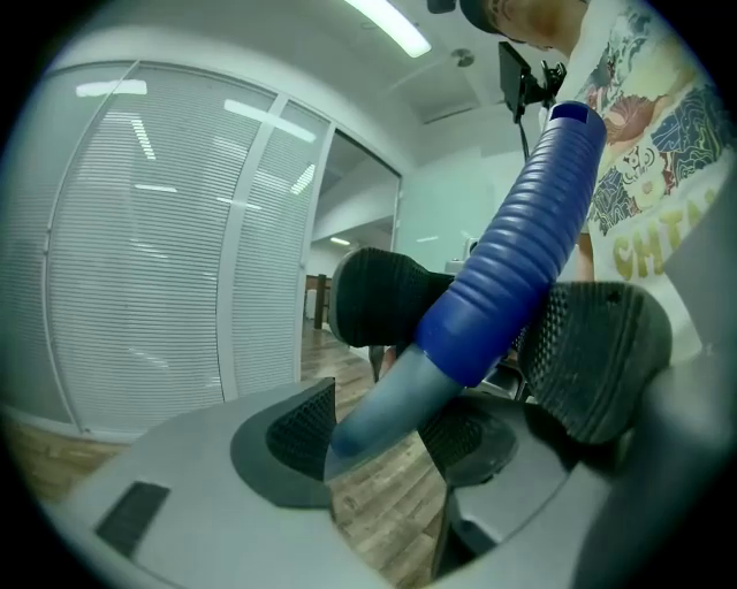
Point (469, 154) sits 125 centimeters from the camera.
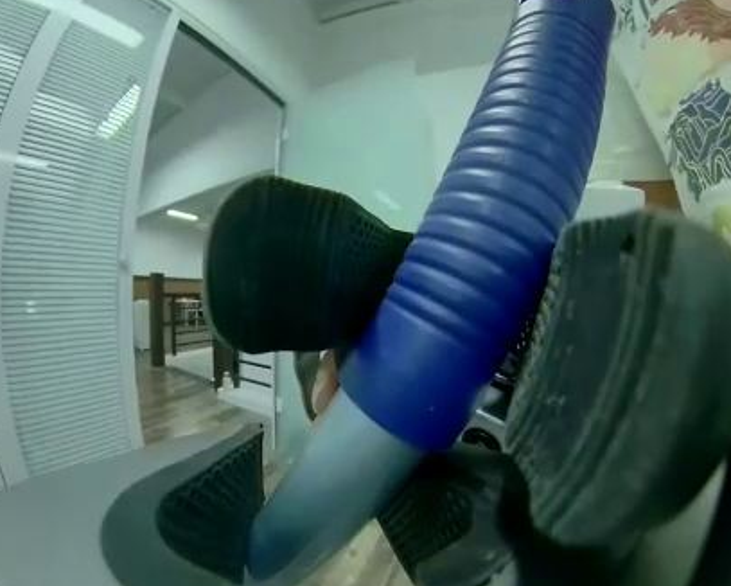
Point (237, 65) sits 120 centimeters from the camera.
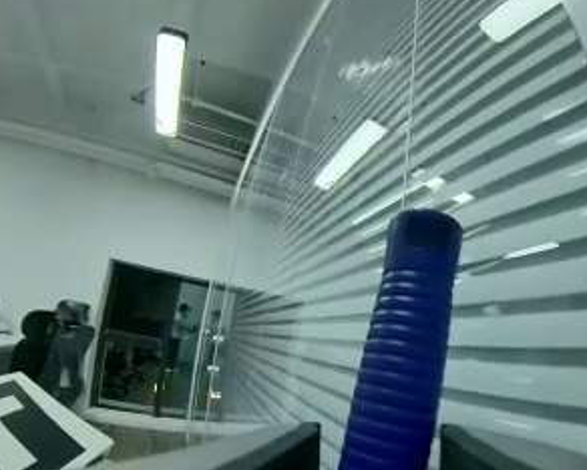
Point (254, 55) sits 295 centimeters from the camera.
